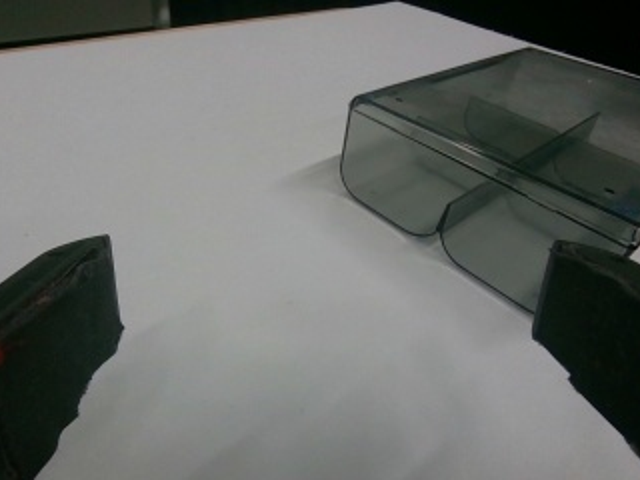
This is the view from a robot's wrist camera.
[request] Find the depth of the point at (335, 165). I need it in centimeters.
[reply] 25.0 centimeters.
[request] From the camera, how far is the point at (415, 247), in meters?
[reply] 0.202 meters.
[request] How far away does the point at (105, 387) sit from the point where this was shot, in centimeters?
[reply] 13.0 centimeters.
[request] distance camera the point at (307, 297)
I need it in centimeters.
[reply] 17.0 centimeters.
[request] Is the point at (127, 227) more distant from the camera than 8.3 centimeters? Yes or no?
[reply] Yes.
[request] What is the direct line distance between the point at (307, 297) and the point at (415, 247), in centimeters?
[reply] 6.1 centimeters.
